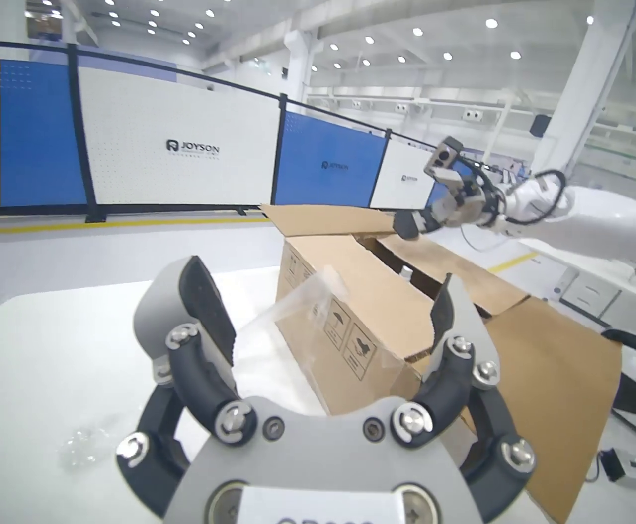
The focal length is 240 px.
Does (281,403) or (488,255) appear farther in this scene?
(488,255)

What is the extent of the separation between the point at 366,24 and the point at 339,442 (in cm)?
773.5

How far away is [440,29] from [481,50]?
1258mm

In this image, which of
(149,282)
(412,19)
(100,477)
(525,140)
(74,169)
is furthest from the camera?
(525,140)

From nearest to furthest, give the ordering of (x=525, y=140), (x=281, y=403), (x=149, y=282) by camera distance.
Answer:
(x=281, y=403) → (x=149, y=282) → (x=525, y=140)

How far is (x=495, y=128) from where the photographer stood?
568.6 cm

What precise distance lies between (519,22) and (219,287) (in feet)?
24.805

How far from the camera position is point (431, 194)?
4185 millimetres

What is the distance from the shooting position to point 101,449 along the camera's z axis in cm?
21.0

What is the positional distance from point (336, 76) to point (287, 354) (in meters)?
8.261

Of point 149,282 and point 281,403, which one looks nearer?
point 281,403

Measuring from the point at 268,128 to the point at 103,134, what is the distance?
1.261 metres

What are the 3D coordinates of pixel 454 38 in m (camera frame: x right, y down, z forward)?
(3.000, -5.194, 5.081)

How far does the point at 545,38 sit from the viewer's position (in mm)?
4315

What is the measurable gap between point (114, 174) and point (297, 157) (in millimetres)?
1599

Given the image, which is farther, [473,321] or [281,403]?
[281,403]

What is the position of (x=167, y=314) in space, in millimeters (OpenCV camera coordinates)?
(-51, 17, 76)

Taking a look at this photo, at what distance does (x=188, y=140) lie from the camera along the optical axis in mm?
1885

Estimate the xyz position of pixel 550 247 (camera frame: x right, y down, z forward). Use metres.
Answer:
(1.338, -0.083, 1.337)

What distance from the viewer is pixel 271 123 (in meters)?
2.171

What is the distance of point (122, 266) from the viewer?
1.413 m

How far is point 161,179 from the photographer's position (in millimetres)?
1921

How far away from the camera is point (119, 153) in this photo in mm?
1670
